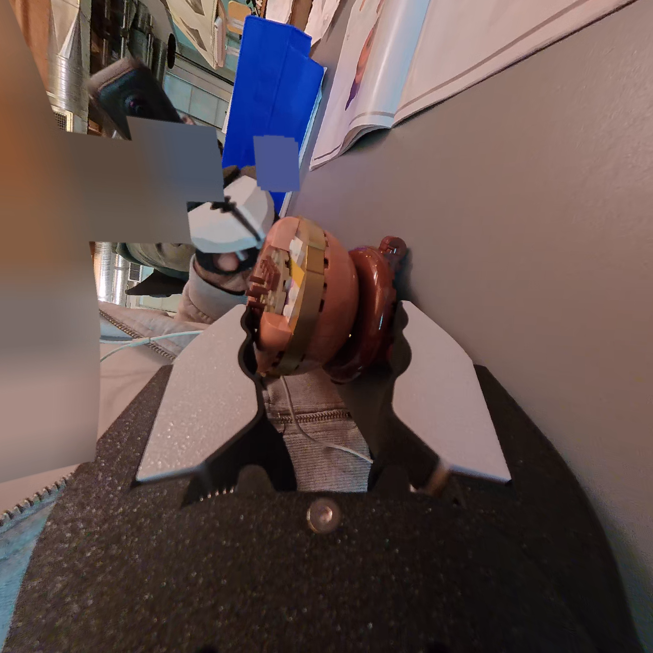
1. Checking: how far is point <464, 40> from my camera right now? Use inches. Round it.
6
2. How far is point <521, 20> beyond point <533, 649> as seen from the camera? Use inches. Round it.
3
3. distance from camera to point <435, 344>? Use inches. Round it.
4
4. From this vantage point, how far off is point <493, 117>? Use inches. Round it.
5
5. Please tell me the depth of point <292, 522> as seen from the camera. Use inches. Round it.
2
